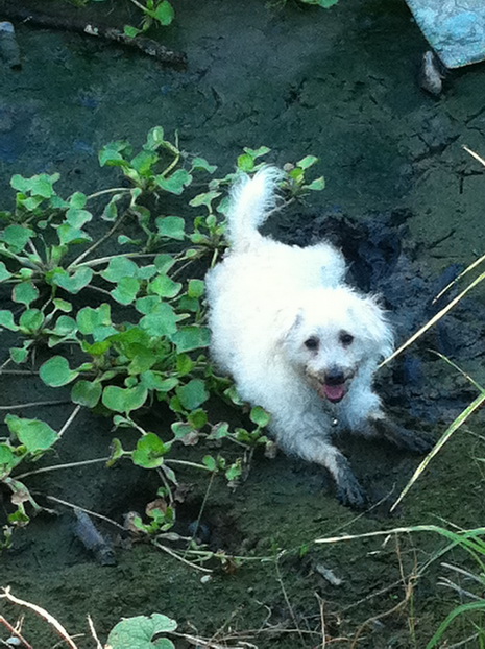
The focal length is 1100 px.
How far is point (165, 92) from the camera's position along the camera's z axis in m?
5.67

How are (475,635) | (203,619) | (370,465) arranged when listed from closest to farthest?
(475,635)
(203,619)
(370,465)

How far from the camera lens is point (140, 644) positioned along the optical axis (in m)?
2.87

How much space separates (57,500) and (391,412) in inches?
51.5

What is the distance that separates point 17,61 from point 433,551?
355 centimetres

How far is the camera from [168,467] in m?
3.88

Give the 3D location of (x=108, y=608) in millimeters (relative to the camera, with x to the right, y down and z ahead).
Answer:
(-403, 857, 3316)

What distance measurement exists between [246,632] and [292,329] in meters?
1.19

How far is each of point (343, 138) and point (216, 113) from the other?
659 mm

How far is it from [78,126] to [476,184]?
6.44 ft

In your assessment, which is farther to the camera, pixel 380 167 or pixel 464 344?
pixel 380 167

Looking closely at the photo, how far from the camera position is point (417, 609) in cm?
323

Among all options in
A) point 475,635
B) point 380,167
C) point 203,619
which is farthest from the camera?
point 380,167

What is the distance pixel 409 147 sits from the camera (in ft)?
17.7

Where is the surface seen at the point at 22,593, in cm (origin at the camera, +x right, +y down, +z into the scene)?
(-68, 83, 339)

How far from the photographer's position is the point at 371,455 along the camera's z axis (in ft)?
13.5

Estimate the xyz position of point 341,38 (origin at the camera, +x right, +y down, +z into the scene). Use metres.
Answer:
(0.53, -1.54, 5.91)

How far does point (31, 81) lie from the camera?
5648mm

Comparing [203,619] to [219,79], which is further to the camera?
[219,79]

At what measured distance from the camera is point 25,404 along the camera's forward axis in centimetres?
417

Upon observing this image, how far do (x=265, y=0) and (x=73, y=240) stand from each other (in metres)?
2.26

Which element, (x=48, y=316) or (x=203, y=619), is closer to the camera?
(x=203, y=619)

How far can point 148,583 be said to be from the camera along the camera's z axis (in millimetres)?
3424
